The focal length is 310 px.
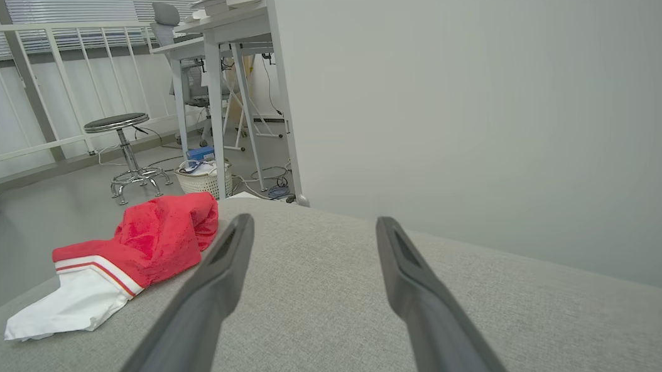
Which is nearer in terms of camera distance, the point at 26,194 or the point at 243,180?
the point at 243,180

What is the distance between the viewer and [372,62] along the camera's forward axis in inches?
24.12

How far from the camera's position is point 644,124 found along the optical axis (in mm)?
430

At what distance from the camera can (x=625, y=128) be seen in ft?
1.454

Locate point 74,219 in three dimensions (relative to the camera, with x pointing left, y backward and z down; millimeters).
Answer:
(1382, -1512, 178)

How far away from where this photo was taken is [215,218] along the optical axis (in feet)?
1.456

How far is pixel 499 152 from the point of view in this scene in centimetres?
54.8

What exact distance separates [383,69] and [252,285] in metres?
0.470

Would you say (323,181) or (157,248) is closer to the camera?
(157,248)

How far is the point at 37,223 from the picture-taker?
59.69 inches

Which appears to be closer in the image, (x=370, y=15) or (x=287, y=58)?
(x=370, y=15)

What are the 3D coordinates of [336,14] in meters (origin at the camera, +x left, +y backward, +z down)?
(-0.009, -0.617, -0.340)

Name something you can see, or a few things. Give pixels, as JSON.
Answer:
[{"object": "garment", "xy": [147, 248]}]

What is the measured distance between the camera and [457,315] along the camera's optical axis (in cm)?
7.0

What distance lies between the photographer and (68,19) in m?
2.140

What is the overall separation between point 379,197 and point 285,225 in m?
0.315

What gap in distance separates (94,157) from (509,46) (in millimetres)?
3085

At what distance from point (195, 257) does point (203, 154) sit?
1.506m
